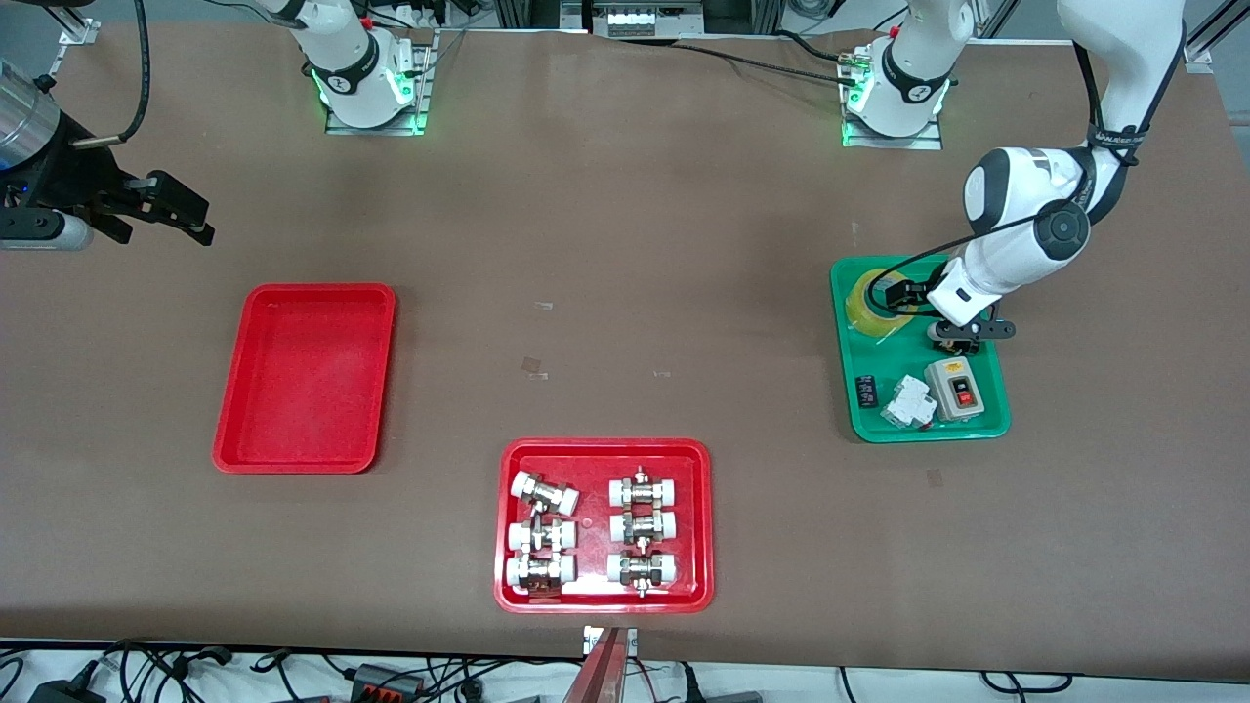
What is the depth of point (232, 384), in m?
1.076
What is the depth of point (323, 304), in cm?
114.1
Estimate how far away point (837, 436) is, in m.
1.071
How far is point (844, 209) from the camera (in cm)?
121.1
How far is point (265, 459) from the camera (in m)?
1.054
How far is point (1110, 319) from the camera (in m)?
1.142
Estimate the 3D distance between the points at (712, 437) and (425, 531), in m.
0.491
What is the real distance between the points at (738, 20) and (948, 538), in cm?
205.1
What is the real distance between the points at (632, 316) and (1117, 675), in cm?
93.0
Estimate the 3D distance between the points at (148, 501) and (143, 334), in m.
0.304
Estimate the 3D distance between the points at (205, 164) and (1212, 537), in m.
1.893
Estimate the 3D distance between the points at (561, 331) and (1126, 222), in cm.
108.6
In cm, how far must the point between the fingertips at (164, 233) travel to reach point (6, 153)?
19.8
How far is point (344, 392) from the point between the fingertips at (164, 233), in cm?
45.5
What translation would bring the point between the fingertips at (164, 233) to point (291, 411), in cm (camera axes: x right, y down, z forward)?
-7.1, 22.8, 39.6
